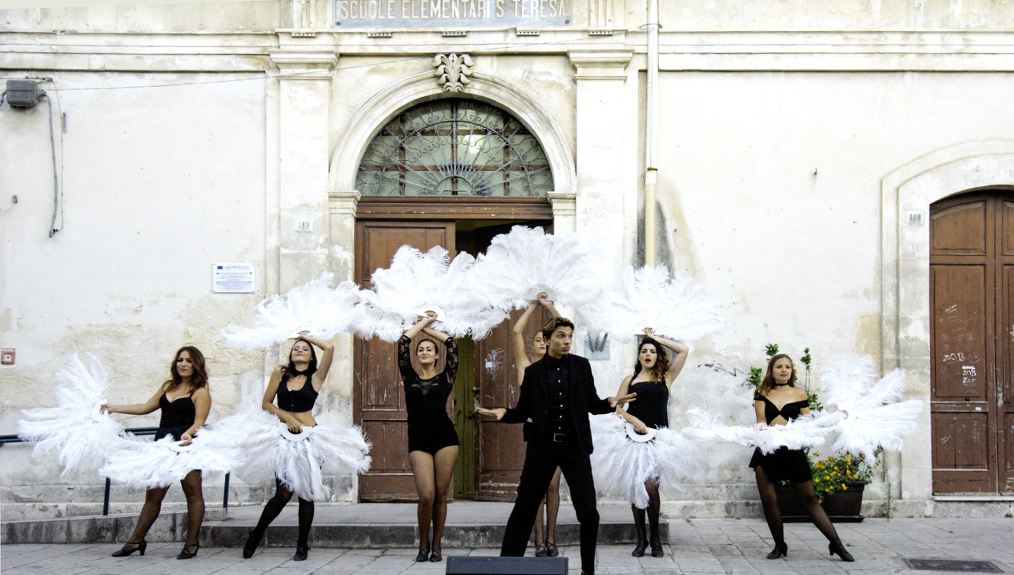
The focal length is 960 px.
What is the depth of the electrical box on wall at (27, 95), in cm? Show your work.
Opposite edges: (4, 93), (45, 93)
Physical size: about 40.3 cm
Size in the image = 45 - 4 = 41 px
Distance from the camera = focal length * physical size / size in the image = 960 * 40.3 / 41 = 943.6 cm
